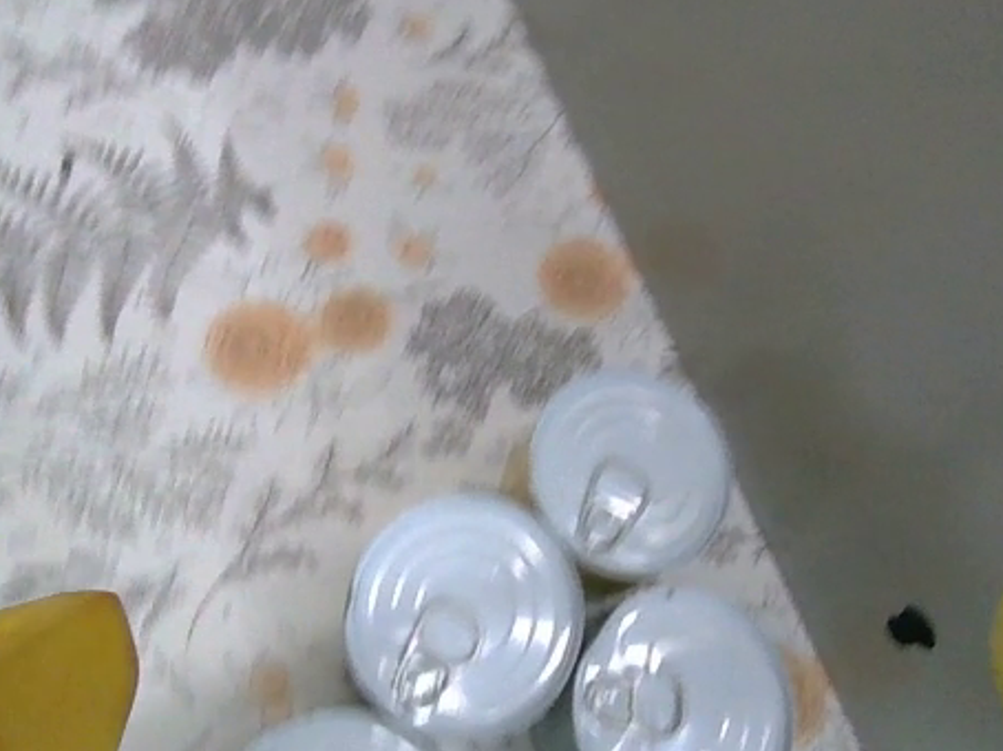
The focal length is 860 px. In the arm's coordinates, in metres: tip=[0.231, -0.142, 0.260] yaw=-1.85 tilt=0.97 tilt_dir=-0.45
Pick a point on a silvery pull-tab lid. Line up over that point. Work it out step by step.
Silvery pull-tab lid: pixel (681, 701)
Where the gripper would land: (407, 720)
Error right in the picture ≈ 0.086 m
Error up in the picture ≈ 0.006 m
Picture right, in the arm's axes = (cos(yaw), sin(yaw)) = (cos(-1.85), sin(-1.85)) = (-0.276, -0.961)
Picture up, in the arm's axes = (-sin(yaw), cos(yaw)) = (0.961, -0.276)
Move = error right · picture right + error up · picture up = 0.086 · (-0.276, -0.961) + 0.006 · (0.961, -0.276) = (-0.018, -0.084) m
Target = tip + move = (0.231, -0.142) + (-0.018, -0.084) = (0.213, -0.226) m
Length of the move = √((-0.018)² + (-0.084)²) = 0.086 m
Already lined up (within 0.02 m)? 0.086 ≥ 0.02, so no
